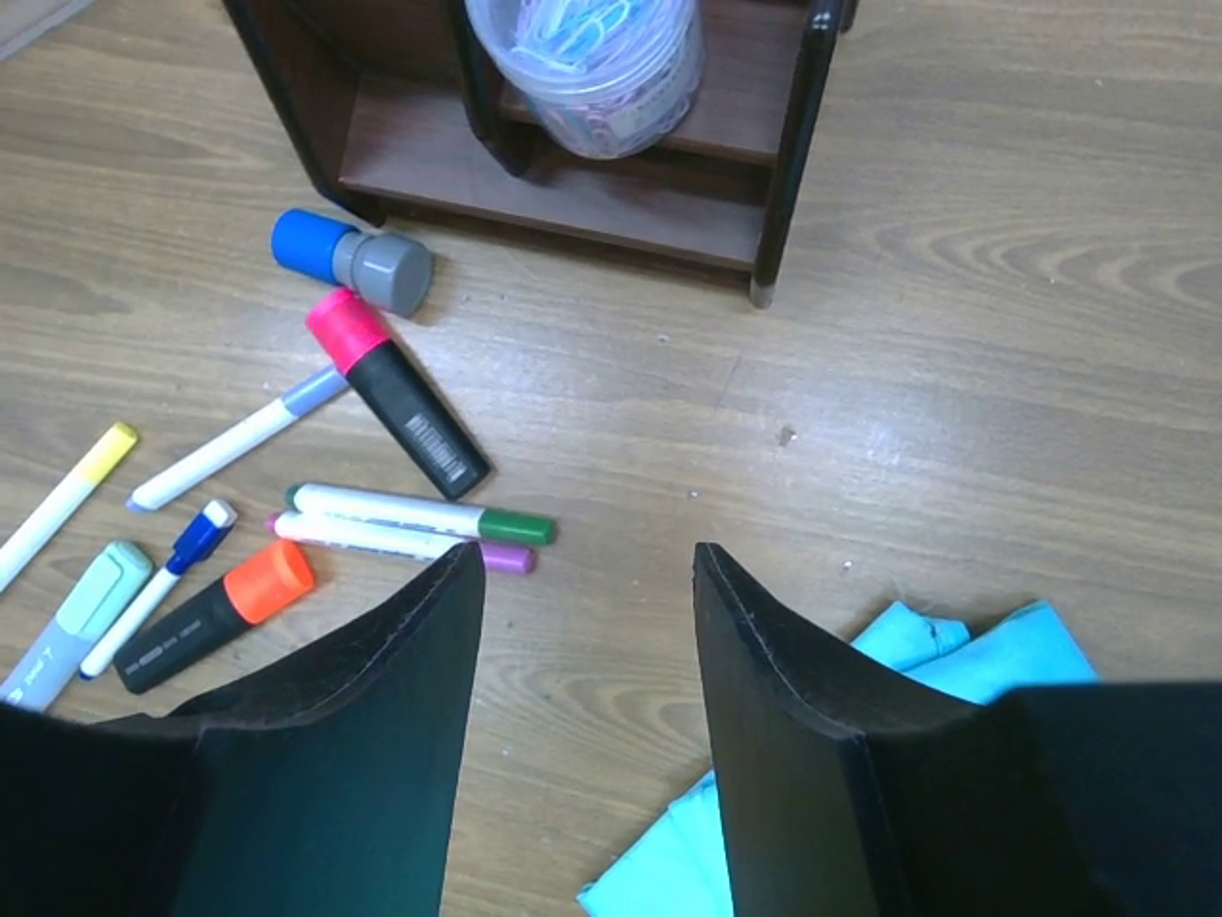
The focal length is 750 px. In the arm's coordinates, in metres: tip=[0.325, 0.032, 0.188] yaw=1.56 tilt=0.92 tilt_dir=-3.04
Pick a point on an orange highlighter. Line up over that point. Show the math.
Orange highlighter: at (256, 591)
Spot straight below the gripper: (664, 524)
Gap right in the picture ≈ -0.181 m
Gap up in the picture ≈ -0.028 m
Picture right, in the arm's axes = (cos(yaw), sin(yaw)) = (cos(1.56), sin(1.56)) = (0.011, 1.000)
Picture up, in the arm's axes = (-sin(yaw), cos(yaw)) = (-1.000, 0.011)
Move = gap right × picture right + gap up × picture up = -0.181 × (0.011, 1.000) + (-0.028) × (-1.000, 0.011) = (0.026, -0.181) m
Target = tip + move = (0.325, 0.032) + (0.026, -0.181) = (0.351, -0.149) m
Length of the move = √(0.026² + (-0.181)²) = 0.183 m
Lined up to begin with (within 0.02 m)? 0.183 ≥ 0.02, so no
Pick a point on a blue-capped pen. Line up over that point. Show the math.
Blue-capped pen: at (210, 526)
Spot straight below the gripper: (664, 524)
Gap right in the picture ≈ -0.206 m
Gap up in the picture ≈ 0.001 m
Picture right, in the arm's axes = (cos(yaw), sin(yaw)) = (cos(1.56), sin(1.56)) = (0.011, 1.000)
Picture up, in the arm's axes = (-sin(yaw), cos(yaw)) = (-1.000, 0.011)
Move = gap right × picture right + gap up × picture up = -0.206 × (0.011, 1.000) + 0.001 × (-1.000, 0.011) = (-0.003, -0.206) m
Target = tip + move = (0.325, 0.032) + (-0.003, -0.206) = (0.322, -0.174) m
Length of the move = √((-0.003)² + (-0.206)²) = 0.206 m
Lined up to begin with (within 0.02 m)? 0.206 ≥ 0.02, so no
